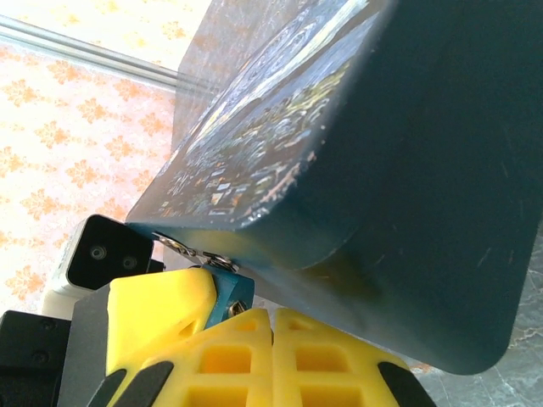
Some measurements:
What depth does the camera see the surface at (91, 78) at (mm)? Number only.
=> 710
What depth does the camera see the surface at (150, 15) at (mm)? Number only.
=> 620
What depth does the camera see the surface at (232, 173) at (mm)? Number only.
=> 78
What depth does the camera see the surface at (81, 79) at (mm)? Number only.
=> 701
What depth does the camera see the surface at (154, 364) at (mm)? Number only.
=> 64
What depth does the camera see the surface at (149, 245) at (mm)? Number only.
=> 201
